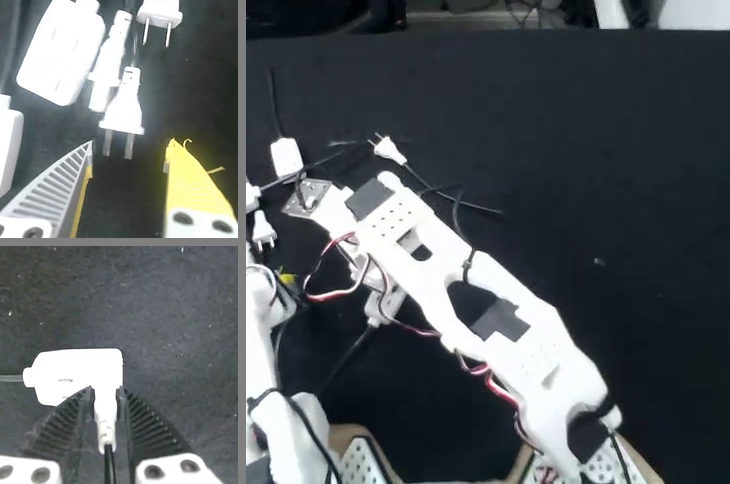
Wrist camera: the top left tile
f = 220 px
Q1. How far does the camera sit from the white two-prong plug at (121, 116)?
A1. 0.123 meters.

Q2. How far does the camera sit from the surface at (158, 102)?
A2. 0.138 meters.

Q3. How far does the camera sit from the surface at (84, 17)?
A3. 0.112 meters.

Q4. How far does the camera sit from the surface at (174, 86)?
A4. 0.138 meters.

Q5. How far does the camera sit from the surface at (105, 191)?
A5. 0.140 meters.

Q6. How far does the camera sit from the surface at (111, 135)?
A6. 0.137 meters.

